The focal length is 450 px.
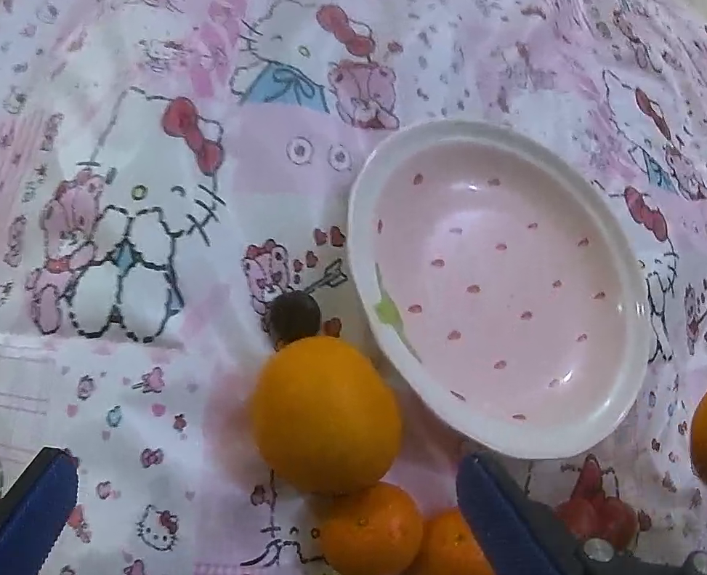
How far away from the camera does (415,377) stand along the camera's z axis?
0.608 ft

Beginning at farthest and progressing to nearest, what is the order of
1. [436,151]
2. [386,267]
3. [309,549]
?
1. [436,151]
2. [386,267]
3. [309,549]

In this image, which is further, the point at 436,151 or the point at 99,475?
the point at 436,151

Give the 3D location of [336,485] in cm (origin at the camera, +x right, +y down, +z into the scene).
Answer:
(-0.4, 7.3, 15.5)

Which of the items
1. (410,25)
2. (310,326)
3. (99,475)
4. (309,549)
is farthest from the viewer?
(410,25)

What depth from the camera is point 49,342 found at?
0.162 m

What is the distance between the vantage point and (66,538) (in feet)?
0.428

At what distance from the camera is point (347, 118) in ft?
0.850

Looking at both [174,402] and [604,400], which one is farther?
[604,400]

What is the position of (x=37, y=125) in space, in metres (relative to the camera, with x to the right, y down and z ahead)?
(-0.188, -0.107, 0.213)

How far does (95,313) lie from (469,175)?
224mm

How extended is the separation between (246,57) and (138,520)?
267mm

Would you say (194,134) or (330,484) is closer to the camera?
(330,484)

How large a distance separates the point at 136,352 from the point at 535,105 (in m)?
0.333

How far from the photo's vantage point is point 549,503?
20.4 centimetres

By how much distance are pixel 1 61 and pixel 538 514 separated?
37.1cm

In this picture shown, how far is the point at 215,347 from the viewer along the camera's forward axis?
183mm

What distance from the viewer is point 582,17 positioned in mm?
401

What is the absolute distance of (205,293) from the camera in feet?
0.619

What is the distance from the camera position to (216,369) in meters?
0.180

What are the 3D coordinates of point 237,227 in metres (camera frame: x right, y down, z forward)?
(-0.055, -0.029, 0.211)

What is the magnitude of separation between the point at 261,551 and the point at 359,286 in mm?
120

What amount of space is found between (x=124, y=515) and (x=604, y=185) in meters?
0.367
